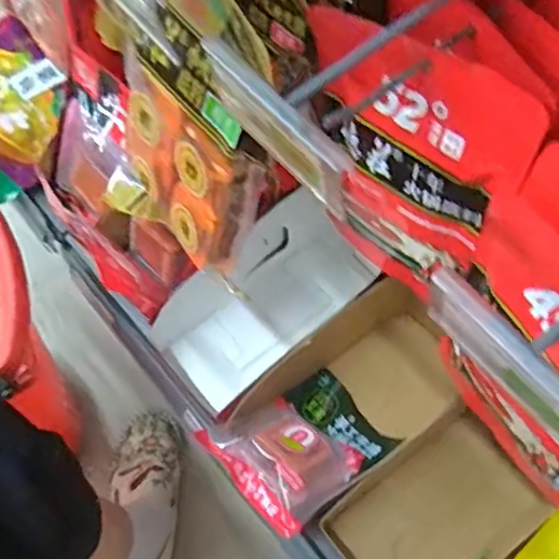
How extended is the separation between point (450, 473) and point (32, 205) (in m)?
0.557

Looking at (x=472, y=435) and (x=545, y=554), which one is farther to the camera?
(x=472, y=435)

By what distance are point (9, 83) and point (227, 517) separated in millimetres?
551

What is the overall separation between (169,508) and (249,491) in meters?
0.204

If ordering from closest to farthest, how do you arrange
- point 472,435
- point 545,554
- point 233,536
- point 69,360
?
point 545,554 < point 472,435 < point 233,536 < point 69,360

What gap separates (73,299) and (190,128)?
0.489 meters

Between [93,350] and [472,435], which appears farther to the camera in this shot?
[93,350]

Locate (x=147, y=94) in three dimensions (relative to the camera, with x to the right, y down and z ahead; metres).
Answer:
(-0.096, -0.130, 0.489)

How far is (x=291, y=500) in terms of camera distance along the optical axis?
1.694 feet

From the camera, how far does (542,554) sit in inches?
20.01

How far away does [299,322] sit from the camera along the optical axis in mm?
708

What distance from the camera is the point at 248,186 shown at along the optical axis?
1.541 ft

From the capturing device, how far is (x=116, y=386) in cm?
90.4

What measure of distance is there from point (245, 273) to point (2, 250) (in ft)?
0.830

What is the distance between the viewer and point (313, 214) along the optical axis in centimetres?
67.8

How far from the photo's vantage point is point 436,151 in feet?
1.344

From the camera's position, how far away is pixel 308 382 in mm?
644

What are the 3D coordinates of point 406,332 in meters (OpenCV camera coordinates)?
(0.137, 0.059, 0.666)

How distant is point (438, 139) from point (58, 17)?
39.3 cm

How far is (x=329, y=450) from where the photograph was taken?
1.828 ft

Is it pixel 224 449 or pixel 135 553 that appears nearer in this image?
pixel 224 449

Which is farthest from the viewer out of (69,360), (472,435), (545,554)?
(69,360)

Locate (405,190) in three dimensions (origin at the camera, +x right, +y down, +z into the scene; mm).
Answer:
(87, -58, 445)
